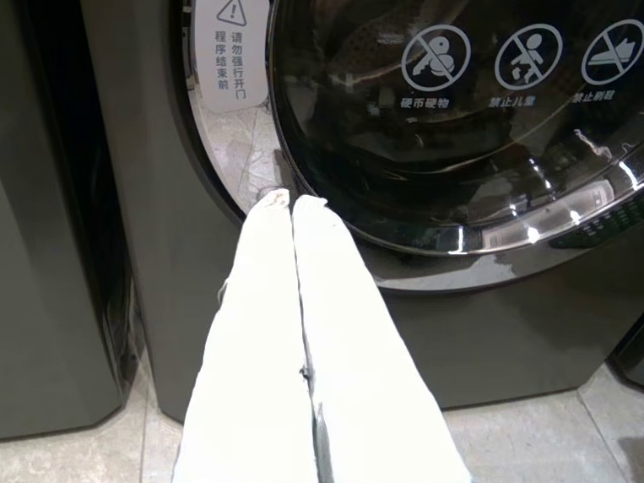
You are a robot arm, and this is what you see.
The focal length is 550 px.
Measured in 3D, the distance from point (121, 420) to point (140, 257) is 14 in.
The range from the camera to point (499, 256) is 24 in.
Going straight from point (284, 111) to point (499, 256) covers 11 in.
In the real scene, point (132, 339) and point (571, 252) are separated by 24 in, point to point.
